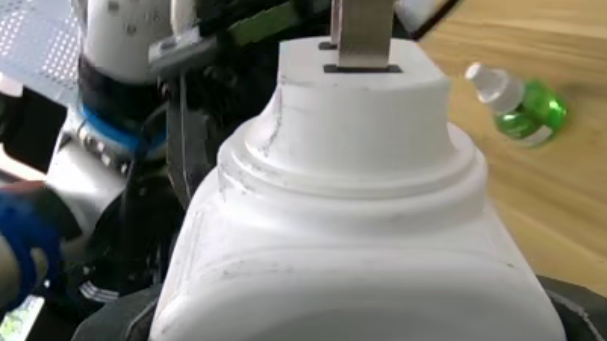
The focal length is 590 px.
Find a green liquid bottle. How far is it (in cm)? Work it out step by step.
Pixel: (529, 111)
Edges: (479, 64), (552, 137)
Span in the image = sqrt((552 - 479)^2 + (137 - 64)^2) = 103 px
Physical span: about 7.6 cm
Depth = focal length * physical span / span in the image = 590 * 7.6 / 103 = 43.5 cm
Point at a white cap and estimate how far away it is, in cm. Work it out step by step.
Pixel: (498, 88)
Edges: (471, 67), (520, 105)
Span in the image = sqrt((520 - 471)^2 + (105 - 67)^2) = 62 px
Physical span: about 4.5 cm
Depth = focal length * physical span / span in the image = 590 * 4.5 / 62 = 42.8 cm
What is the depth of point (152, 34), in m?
0.262
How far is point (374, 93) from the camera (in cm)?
6.8
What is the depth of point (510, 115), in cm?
42.2
